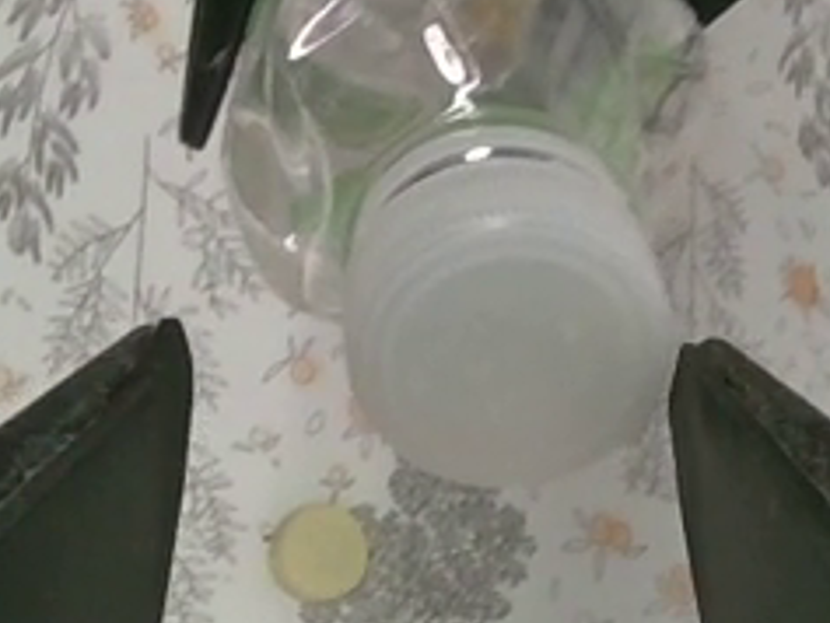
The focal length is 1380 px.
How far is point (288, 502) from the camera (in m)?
0.440
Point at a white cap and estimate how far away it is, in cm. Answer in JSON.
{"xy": [513, 337], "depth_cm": 13.5}
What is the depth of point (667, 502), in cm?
49.6
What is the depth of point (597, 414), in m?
0.140
